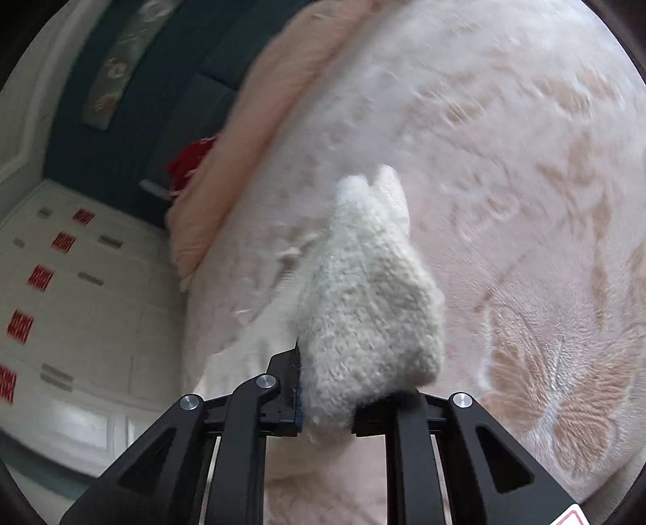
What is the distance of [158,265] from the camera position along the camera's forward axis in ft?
5.432

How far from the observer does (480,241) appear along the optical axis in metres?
0.148

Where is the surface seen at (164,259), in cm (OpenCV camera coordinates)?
(-130.9, -9.7, 173.5)

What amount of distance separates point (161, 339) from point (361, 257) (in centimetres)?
166.2

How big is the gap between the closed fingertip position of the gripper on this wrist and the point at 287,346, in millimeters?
161

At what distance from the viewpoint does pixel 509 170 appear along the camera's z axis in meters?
0.138

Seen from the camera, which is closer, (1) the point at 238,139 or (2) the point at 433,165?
(2) the point at 433,165

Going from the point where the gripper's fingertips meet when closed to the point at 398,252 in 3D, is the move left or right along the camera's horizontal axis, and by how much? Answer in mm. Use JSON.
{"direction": "right", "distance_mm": 23}

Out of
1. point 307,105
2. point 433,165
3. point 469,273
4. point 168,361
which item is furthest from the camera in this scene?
point 168,361

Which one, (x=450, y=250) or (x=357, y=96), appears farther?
(x=357, y=96)

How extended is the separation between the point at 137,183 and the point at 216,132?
2.598ft

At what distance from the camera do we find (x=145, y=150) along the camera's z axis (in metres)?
1.332

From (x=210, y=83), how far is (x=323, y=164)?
154.6cm

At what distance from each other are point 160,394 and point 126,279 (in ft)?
2.766

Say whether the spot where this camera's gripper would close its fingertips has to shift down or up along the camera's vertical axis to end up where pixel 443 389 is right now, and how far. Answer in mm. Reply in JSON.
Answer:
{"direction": "down", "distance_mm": 39}

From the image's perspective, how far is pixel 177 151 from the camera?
1410 mm

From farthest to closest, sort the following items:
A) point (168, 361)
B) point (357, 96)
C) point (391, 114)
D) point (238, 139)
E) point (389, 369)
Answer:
point (168, 361) > point (238, 139) > point (357, 96) > point (391, 114) > point (389, 369)

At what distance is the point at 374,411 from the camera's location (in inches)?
2.78

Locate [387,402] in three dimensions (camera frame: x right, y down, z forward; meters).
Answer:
(0.020, 0.042, 0.071)

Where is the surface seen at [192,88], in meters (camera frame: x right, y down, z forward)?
(-0.893, -1.237, 1.173)

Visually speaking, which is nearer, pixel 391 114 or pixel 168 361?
pixel 391 114

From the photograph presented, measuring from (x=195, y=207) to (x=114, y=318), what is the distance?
0.978 m

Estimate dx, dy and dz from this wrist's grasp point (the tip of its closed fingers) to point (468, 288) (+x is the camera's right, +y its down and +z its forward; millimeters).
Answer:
(94, -25, 17)

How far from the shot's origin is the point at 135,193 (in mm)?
1535

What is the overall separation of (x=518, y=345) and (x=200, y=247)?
1077 millimetres

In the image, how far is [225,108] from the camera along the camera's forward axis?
132.0 centimetres

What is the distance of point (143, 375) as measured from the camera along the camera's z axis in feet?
3.458
